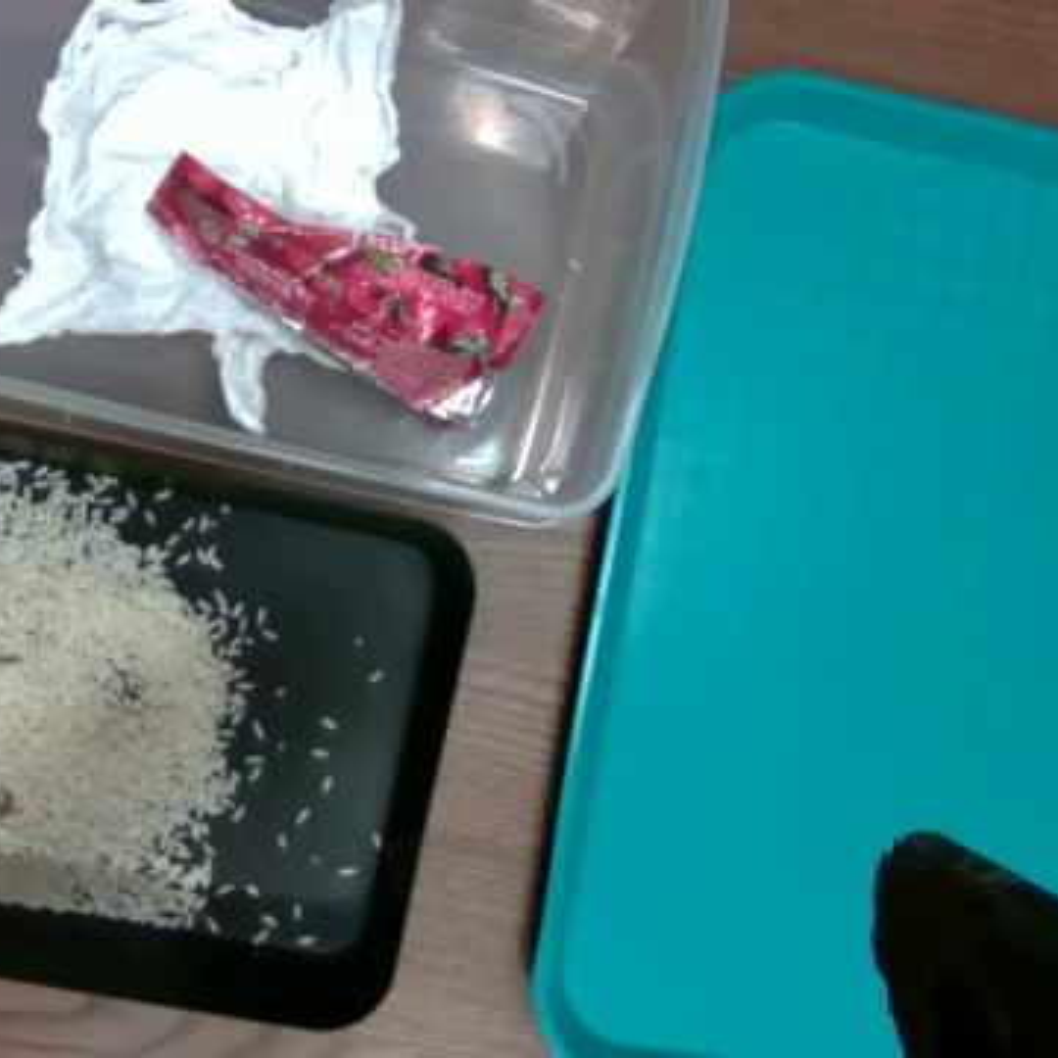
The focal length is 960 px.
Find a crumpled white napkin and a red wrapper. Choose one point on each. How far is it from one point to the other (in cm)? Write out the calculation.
Crumpled white napkin: pixel (192, 133), depth ≈ 33.3 cm
Red wrapper: pixel (351, 292), depth ≈ 33.6 cm
Offset in the image plane ≈ 7.8 cm
Depth offset = 33.6 − 33.3 = 0.3 cm
Straight-line distance = √(offset in the image plane² + depth offset²) = √(7.8² + 0.3²) = 7.8 cm
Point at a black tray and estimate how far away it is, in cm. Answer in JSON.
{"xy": [398, 886], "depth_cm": 36.8}
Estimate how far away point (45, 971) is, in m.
0.35
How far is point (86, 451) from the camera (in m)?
0.36
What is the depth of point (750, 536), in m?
0.39
